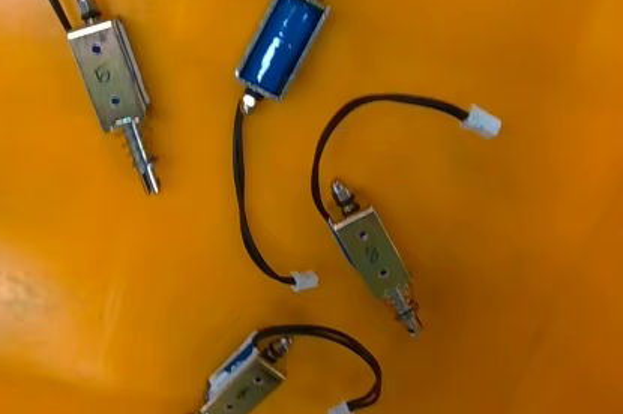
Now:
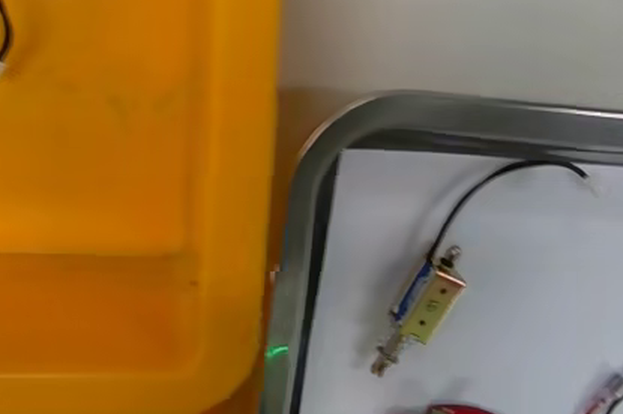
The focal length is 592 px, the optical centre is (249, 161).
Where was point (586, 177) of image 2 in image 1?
out of view
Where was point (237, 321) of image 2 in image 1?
out of view
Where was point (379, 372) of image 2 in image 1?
out of view
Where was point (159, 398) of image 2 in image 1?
out of view
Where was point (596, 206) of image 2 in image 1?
out of view
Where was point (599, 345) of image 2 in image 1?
out of view
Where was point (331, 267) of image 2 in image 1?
out of view
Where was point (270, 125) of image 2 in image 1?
out of view
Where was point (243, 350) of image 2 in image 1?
out of view
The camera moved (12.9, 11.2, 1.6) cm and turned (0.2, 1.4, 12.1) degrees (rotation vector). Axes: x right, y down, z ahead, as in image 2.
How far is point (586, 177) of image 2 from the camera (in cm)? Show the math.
In image 1: out of view, so can't triangulate
Estimated depth: about 23.3 cm
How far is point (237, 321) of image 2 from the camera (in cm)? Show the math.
In image 1: out of view, so can't triangulate
Estimated depth: about 16.2 cm
